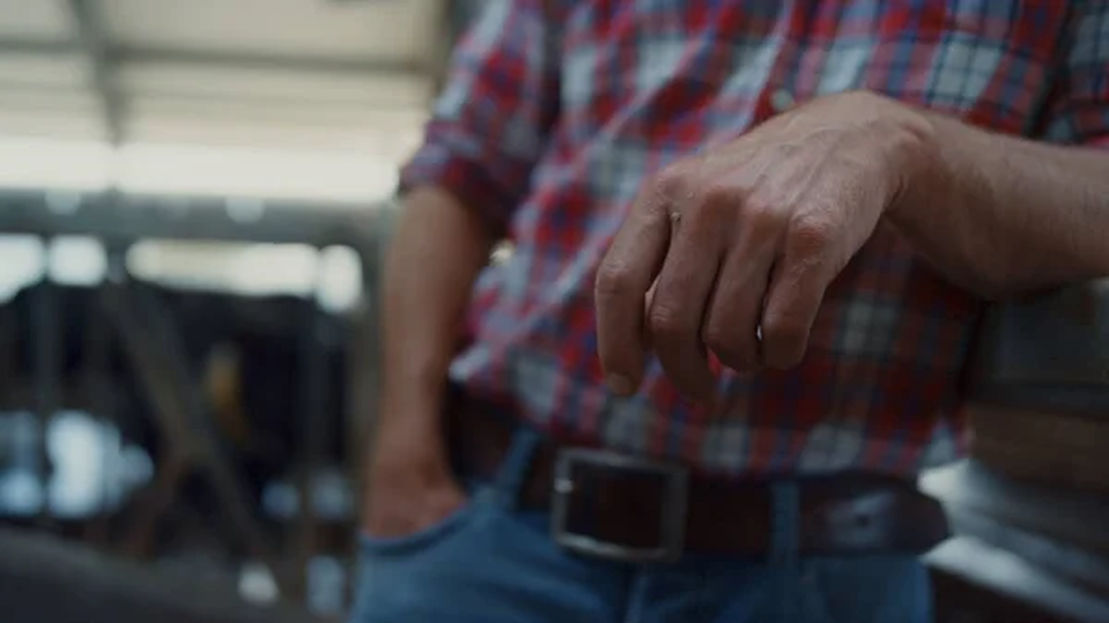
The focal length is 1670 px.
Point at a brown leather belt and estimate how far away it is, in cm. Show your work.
Pixel: (695, 501)
Edges: (463, 468), (947, 535)
Apparent size = √((947 − 463)² + (535 − 468)²) = 489 px
True size ≈ 28.8 cm
Depth = focal length × true size ÷ apparent size = 1670 × 28.8 ÷ 489 = 98.4 cm
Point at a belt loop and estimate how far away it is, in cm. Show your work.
Pixel: (516, 464)
Edges: (505, 503), (529, 427)
Apparent size = √((529 − 505)² + (503 − 427)²) = 80 px
True size ≈ 5.1 cm
Depth = focal length × true size ÷ apparent size = 1670 × 5.1 ÷ 80 = 106.5 cm
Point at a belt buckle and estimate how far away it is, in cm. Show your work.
Pixel: (621, 464)
Edges: (553, 490), (684, 524)
Apparent size = √((684 − 553)² + (524 − 490)²) = 135 px
True size ≈ 8.0 cm
Depth = focal length × true size ÷ apparent size = 1670 × 8.0 ÷ 135 = 99.0 cm
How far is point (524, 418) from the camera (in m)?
1.07
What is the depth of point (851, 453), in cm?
94.1
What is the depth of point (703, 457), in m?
0.98
